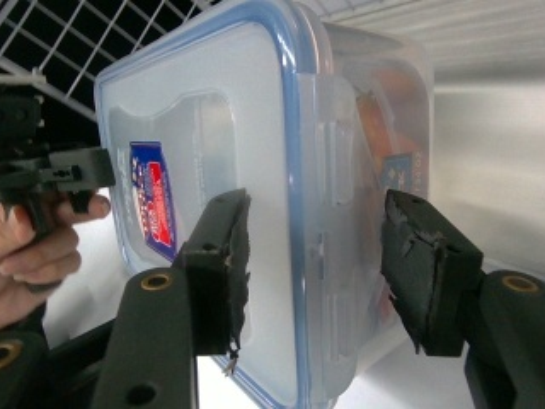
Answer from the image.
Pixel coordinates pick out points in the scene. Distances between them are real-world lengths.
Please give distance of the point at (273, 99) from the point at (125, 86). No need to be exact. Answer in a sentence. As the crow flies, the point at (273, 99) to the point at (125, 86) is 6 inches.
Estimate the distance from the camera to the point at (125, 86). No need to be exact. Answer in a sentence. From where the picture was taken, the point at (125, 86) is about 8 inches away.
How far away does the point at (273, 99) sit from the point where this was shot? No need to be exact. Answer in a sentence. From where the picture was taken, the point at (273, 99) is about 3 inches away.
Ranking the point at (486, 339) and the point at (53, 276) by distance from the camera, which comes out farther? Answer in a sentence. Between the point at (53, 276) and the point at (486, 339), the one that lies farther from the camera is the point at (53, 276).
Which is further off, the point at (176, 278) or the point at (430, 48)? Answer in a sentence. From the camera's viewpoint, the farther of the point at (176, 278) and the point at (430, 48) is the point at (430, 48).
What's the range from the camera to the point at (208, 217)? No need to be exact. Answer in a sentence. From the lens, the point at (208, 217) is about 3 inches away.
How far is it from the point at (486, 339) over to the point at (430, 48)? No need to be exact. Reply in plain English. Straight-line distance, the point at (486, 339) to the point at (430, 48): 7 inches.
